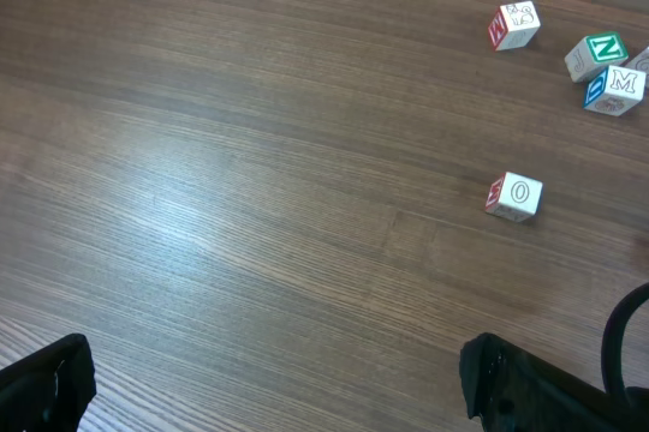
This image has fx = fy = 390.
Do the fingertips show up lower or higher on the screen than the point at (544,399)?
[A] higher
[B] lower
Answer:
[A] higher
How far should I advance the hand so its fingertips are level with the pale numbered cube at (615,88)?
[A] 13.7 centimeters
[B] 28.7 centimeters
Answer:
[B] 28.7 centimeters
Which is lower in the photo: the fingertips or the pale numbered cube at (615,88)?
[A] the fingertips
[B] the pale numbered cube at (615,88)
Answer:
[A] the fingertips
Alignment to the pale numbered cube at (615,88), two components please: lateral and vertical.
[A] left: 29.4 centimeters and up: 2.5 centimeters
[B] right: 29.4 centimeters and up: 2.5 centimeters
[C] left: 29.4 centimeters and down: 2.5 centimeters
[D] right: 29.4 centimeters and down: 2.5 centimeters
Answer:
[B] right: 29.4 centimeters and up: 2.5 centimeters
